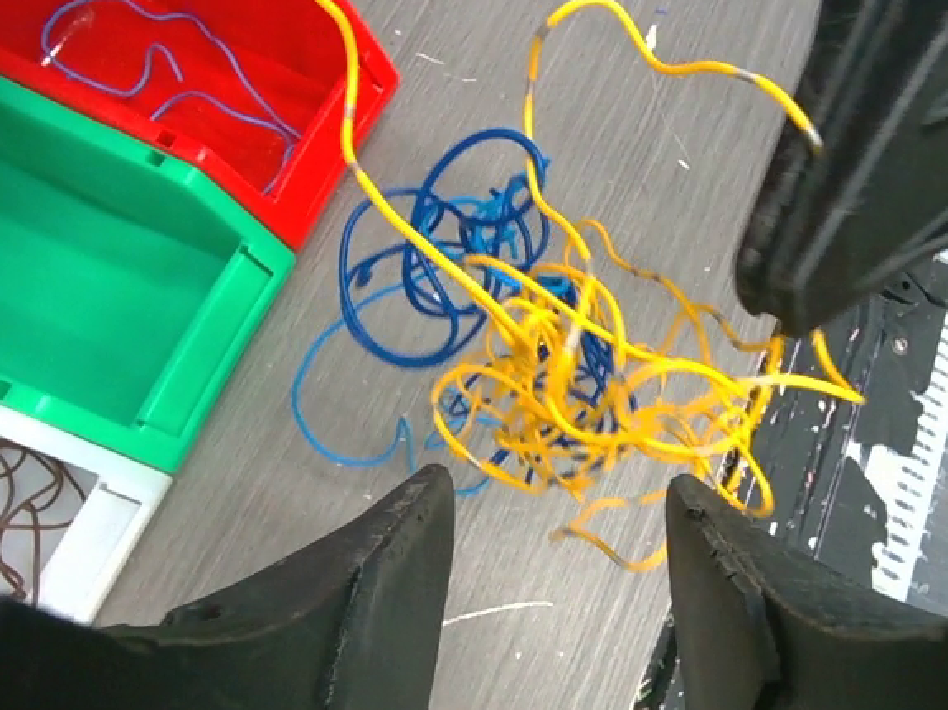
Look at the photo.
> Tapping the red bin at (108,35) on its right edge sends it which way, toward the centre or away from the centre of the image?
1) away from the centre
2) toward the centre
1
> To slide the glossy green plastic bin at (80,274) to the horizontal centre of the photo, which way should it move, right or left?
1) left
2) right
2
